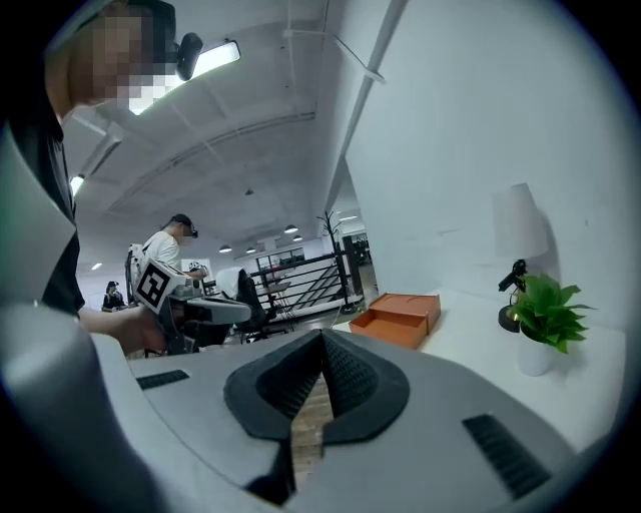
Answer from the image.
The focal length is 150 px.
Depth comparison between the surface at (217, 215) and the orange drawer box at pixel (398, 320): which is farther?
Answer:
the surface at (217, 215)
So how far away from us is the surface at (343, 152) in this picture (meters)?
Answer:
1.56 meters
How far back from the surface at (362, 319) is the surface at (304, 233) along the optical axis (meters)?
Answer:
4.53 meters
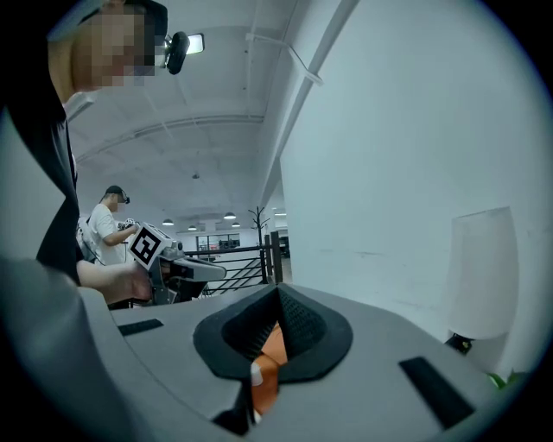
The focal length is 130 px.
Depth comparison between the surface at (177, 123) and the surface at (224, 161): which is farther?
Answer:
the surface at (224, 161)
So how far away from us is the surface at (342, 183) in this picture (meters)?
Answer:
0.56 meters
How far back from the surface at (326, 175) is the surface at (207, 234) along the optical axis (meters)?
Answer:
4.04 meters
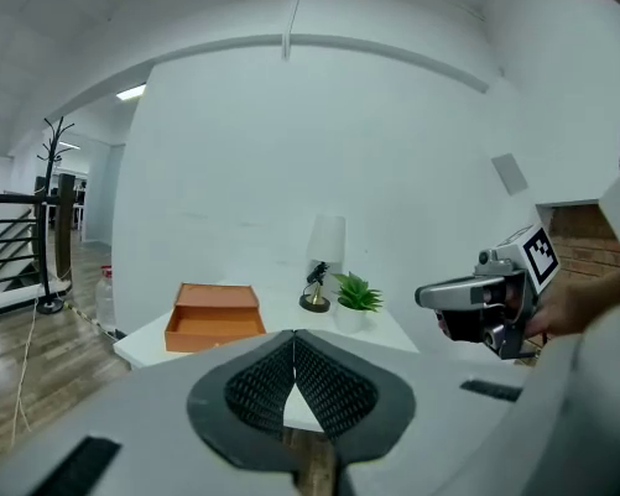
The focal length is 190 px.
Depth comparison between the surface at (124, 198) and the orange drawer box at pixel (215, 314): which is farther?
Answer:
the surface at (124, 198)
So how far away from us is the surface at (271, 269) in this picture (meters)?
Answer:
0.87 meters
How far back from the surface at (277, 309) is the surface at (277, 275) along the optical axis (meters)?
Answer:
0.18 meters
